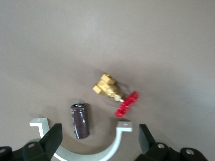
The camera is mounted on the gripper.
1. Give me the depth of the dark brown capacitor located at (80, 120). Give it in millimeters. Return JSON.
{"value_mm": 235}
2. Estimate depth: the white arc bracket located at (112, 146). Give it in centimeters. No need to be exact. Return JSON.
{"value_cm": 24}
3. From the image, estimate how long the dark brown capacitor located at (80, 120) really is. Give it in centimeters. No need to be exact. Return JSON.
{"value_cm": 7}
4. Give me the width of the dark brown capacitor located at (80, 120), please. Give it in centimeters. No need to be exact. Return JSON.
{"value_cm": 3}
